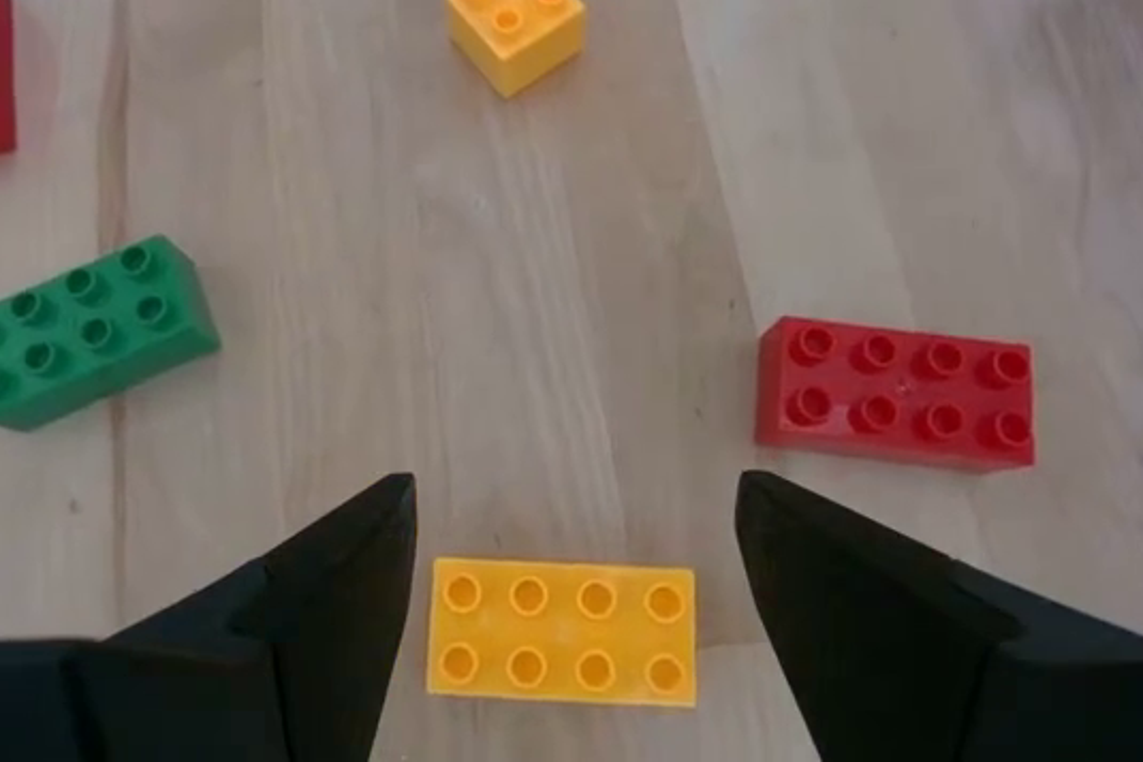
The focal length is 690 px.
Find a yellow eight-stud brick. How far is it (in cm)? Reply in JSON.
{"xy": [562, 632], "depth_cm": 16.2}
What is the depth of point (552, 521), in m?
0.188
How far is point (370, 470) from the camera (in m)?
0.194
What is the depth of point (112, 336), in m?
0.183
